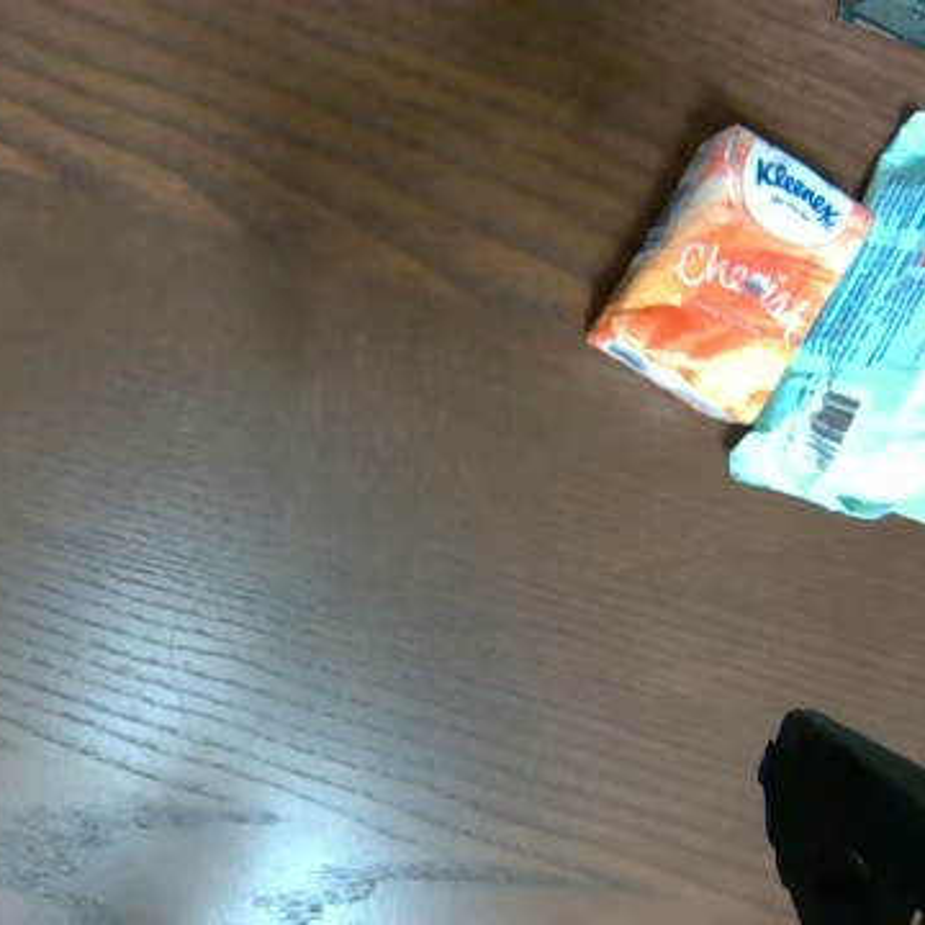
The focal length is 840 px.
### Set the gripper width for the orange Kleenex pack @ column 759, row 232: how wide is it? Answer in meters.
It's about 0.053m across.

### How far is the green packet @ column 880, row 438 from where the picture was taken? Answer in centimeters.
It's about 24.8cm away.

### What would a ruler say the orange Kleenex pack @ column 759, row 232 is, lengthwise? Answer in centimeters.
It measures roughly 7.4cm.

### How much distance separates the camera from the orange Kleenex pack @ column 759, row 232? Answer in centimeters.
Its depth is about 24.0cm.

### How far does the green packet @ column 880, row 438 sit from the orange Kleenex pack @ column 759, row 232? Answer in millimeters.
Best guess: 72mm.

